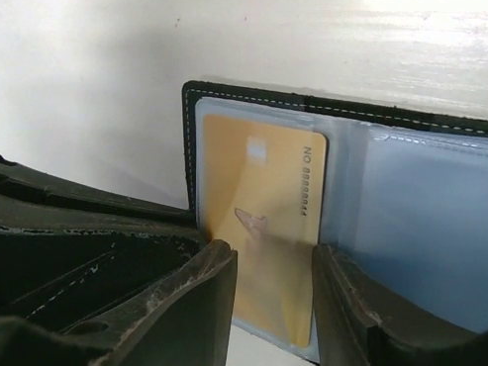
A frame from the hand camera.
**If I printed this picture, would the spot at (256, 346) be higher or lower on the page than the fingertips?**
The spot at (256, 346) is lower in the picture.

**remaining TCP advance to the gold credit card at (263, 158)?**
That'd be 32 millimetres.

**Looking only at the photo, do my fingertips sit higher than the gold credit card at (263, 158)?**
No.

